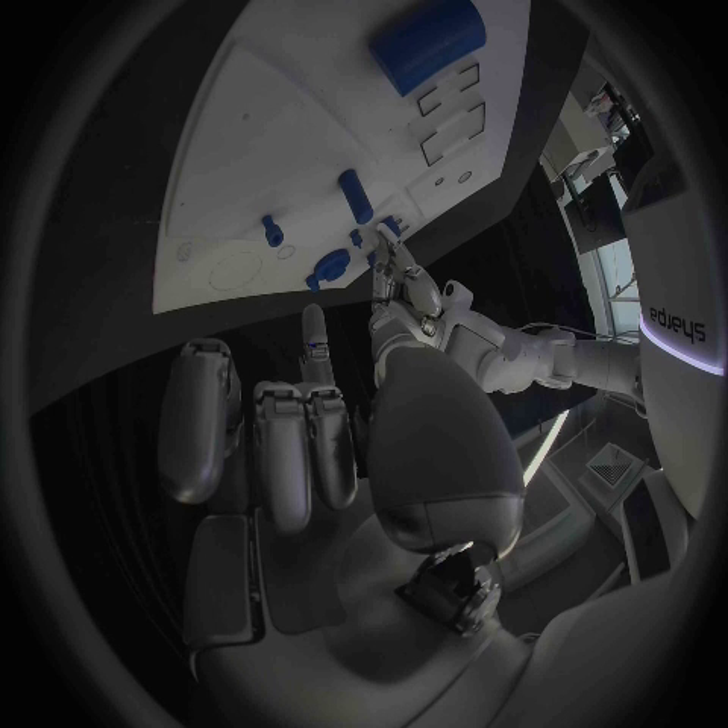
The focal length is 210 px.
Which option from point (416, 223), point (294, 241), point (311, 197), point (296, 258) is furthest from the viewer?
point (416, 223)

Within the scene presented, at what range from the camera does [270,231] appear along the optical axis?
136 millimetres

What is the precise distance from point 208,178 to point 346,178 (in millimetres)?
105

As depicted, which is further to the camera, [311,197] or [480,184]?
[480,184]

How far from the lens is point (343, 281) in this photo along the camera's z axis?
436mm

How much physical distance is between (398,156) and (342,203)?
0.07 m

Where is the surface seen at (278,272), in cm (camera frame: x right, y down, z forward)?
(-11.0, -10.0, 25.7)

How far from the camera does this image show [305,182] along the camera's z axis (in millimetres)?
132

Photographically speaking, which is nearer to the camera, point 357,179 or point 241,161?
point 241,161

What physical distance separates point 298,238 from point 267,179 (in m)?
0.09

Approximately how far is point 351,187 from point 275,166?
0.06 meters

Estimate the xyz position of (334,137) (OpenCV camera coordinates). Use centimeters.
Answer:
(-1.7, -12.4, 10.6)

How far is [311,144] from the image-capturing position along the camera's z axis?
0.10 m

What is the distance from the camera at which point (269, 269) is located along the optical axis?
0.779 feet

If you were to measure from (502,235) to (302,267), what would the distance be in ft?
4.53

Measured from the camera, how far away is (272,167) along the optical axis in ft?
0.34

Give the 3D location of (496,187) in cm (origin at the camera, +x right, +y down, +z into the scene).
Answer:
(28.6, -29.1, 30.4)

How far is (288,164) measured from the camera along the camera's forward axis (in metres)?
0.11

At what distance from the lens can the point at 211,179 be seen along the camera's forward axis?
0.08 metres

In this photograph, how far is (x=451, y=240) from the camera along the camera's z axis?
0.54 m

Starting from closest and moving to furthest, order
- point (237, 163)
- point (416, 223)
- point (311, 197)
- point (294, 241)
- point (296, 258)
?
point (237, 163) < point (311, 197) < point (294, 241) < point (296, 258) < point (416, 223)

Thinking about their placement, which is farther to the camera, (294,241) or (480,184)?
(480,184)

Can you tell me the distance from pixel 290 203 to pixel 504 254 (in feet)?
4.69
